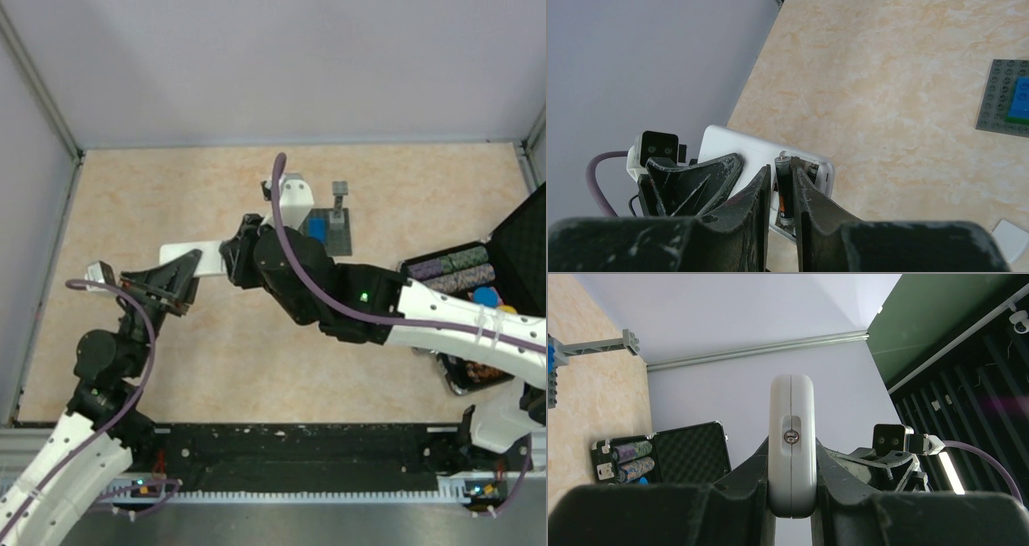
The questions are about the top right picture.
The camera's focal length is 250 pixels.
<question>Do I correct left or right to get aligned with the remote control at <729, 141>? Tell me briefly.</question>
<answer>Left, no doubt.</answer>
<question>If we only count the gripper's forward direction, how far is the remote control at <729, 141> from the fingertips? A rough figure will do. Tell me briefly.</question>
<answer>Still 0.04 meters.</answer>
